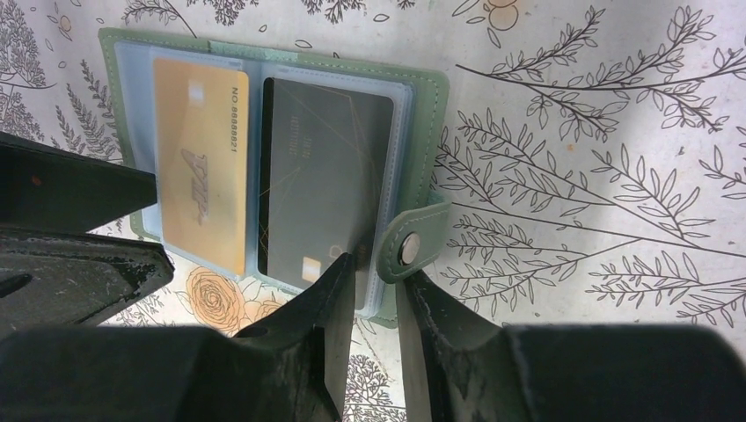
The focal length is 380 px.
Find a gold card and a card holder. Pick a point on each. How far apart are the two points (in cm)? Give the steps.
Gold card: at (201, 91), depth ≈ 15.0 cm
Card holder: at (309, 75), depth ≈ 13.8 cm
Difference across the image ≈ 4.5 cm
Depth difference = 15.0 − 13.8 = 1.2 cm
Straight-line distance = √(difference across the image² + depth difference²) = √(4.5² + 1.2²) = 4.7 cm
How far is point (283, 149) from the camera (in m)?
0.150
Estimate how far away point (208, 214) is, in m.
0.168
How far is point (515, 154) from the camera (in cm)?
12.8
